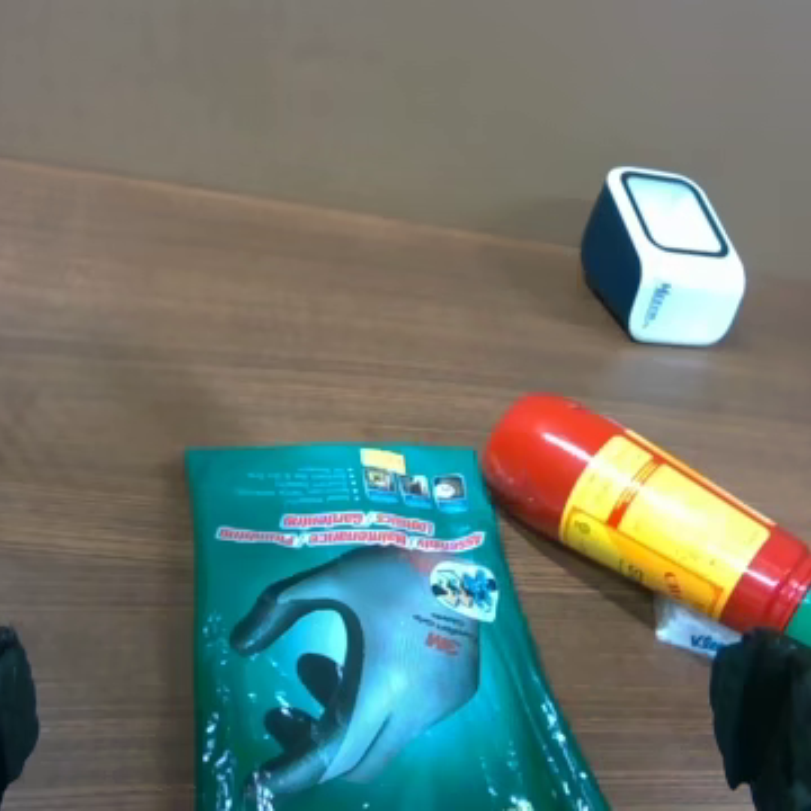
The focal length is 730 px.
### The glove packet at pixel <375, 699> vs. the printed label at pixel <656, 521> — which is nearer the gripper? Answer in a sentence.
Among the glove packet at pixel <375, 699> and the printed label at pixel <656, 521>, the end effector's fingertips are closer to the glove packet.

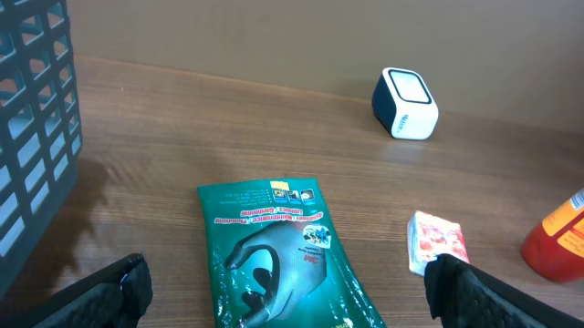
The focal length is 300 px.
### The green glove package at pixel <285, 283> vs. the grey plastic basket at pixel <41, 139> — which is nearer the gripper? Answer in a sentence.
Among the green glove package and the grey plastic basket, the end effector's fingertips are closer to the green glove package.

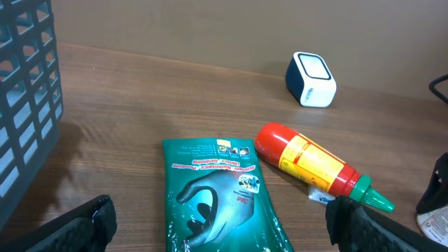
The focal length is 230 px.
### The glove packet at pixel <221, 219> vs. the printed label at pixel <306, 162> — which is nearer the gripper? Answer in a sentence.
Among the glove packet at pixel <221, 219> and the printed label at pixel <306, 162>, the end effector's fingertips are closer to the glove packet.

